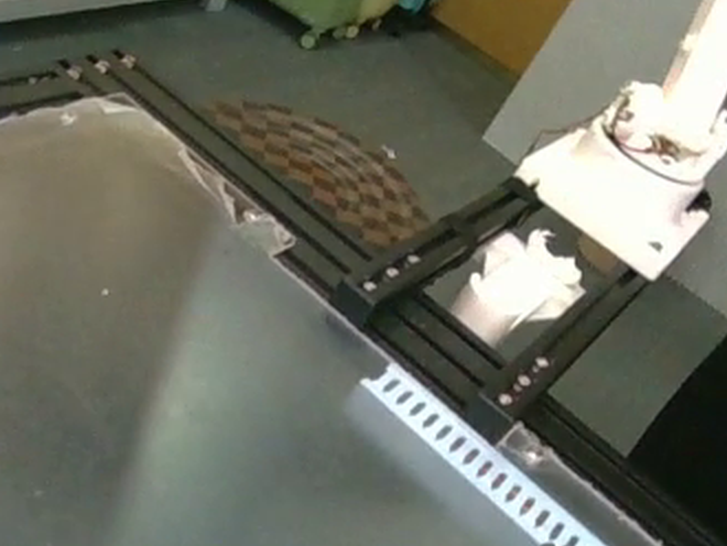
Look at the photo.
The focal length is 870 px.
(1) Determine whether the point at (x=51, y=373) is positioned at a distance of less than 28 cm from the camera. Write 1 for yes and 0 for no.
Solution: 0
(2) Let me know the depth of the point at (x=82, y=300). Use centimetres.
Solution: About 50.3 cm.
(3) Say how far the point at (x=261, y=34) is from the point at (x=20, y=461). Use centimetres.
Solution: Around 243.0 cm, point to point.
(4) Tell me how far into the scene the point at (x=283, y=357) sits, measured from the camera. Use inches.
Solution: 21.3 in from the camera.
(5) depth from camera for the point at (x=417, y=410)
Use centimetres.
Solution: The camera is 55.6 cm from the point at (x=417, y=410).
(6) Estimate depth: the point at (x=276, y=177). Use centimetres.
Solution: Roughly 69.1 cm.
